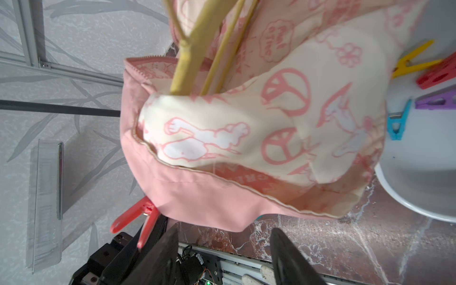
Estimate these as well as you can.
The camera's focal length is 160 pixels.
Q: Must the jaws be moved left so they line up with the red clothespin at <143, 207>? Answer yes or no.
A: yes
Q: The red clothespin at <143, 207>: how far in front of the fingers, along the direction the hand points, in mm?
A: 36 mm
